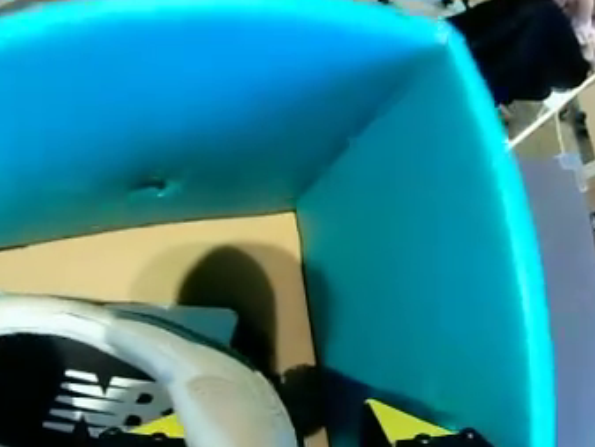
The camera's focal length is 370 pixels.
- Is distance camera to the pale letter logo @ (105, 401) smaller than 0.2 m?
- yes
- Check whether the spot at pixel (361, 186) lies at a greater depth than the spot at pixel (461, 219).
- yes
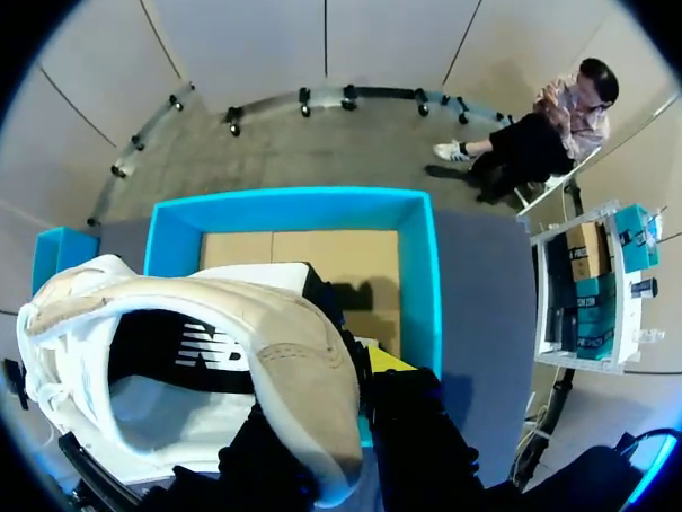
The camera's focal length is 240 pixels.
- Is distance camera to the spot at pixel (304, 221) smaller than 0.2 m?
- no
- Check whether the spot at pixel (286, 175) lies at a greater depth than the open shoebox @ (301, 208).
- yes
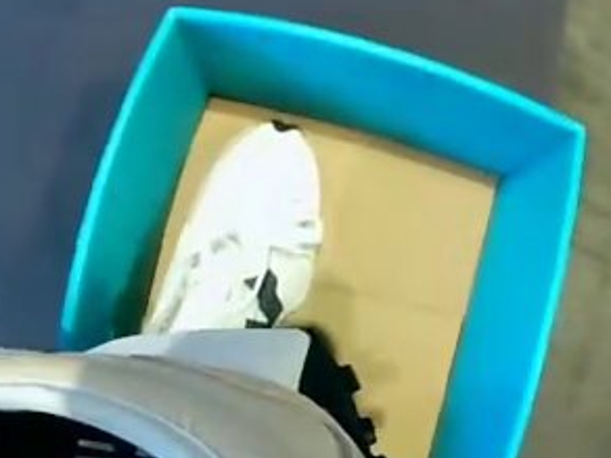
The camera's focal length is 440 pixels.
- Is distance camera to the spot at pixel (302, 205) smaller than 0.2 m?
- no
